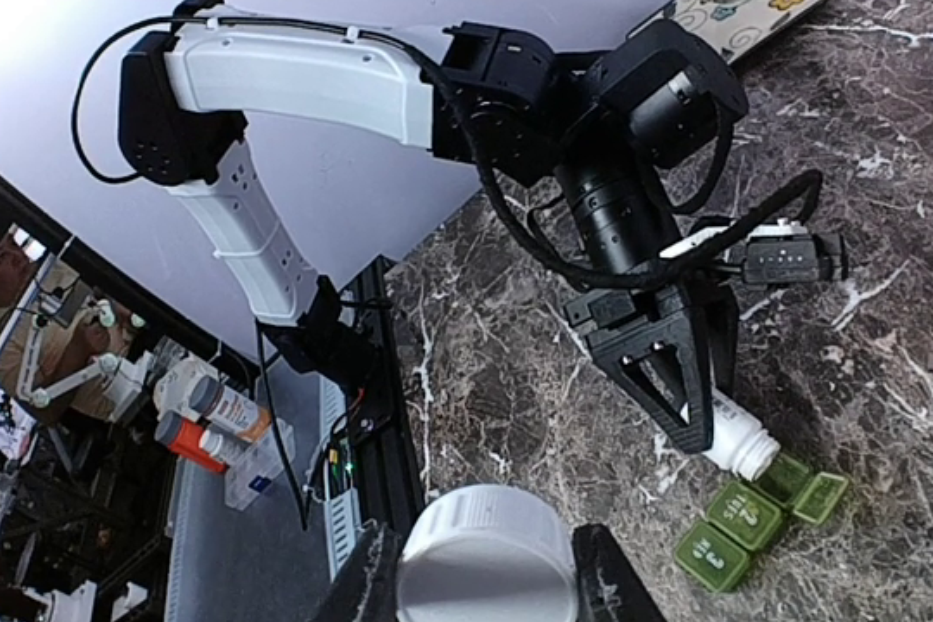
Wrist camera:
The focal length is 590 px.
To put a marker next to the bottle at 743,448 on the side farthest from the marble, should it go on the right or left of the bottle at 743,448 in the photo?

Left.

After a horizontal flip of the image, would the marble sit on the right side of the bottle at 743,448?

No.

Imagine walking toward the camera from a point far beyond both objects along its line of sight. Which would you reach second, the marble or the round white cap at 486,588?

The round white cap.

